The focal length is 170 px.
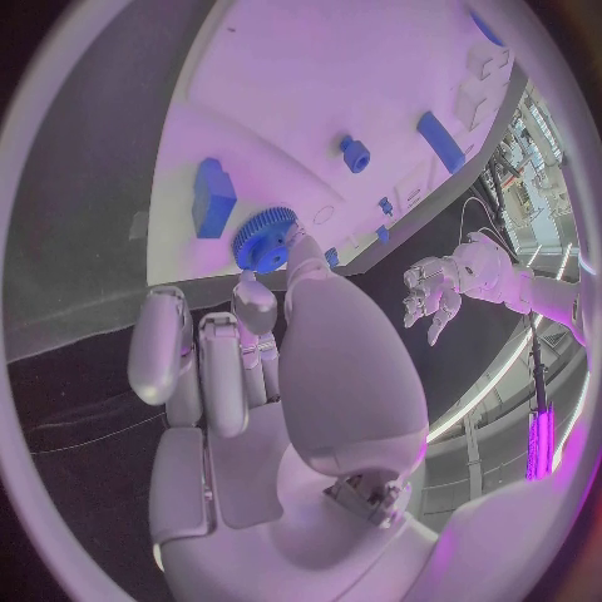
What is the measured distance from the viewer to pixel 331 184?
11.3 cm

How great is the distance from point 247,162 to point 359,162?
6.2 centimetres

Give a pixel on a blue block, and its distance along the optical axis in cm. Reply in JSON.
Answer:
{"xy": [213, 197], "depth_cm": 5.7}

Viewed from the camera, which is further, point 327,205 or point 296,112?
point 327,205

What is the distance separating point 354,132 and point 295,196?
5.7cm

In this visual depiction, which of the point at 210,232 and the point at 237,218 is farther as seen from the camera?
the point at 237,218

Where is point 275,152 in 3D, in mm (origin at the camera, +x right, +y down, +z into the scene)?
(-11, -66, 80)

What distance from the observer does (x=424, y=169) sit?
15.9cm

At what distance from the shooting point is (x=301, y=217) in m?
0.149

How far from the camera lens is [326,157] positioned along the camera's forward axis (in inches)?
3.43

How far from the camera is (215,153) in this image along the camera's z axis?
6.3 centimetres

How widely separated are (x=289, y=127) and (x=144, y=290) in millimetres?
147

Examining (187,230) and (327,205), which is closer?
(187,230)

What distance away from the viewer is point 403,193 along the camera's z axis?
186 mm

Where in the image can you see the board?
(251, 112)

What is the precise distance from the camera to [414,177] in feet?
0.546

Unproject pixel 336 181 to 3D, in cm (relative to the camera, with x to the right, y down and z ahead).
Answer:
(3.1, -7.2, 11.3)

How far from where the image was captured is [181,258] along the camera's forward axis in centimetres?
11.0

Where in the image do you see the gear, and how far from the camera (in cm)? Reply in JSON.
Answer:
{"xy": [264, 237], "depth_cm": 12.3}

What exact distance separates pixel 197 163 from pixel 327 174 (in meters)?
0.081
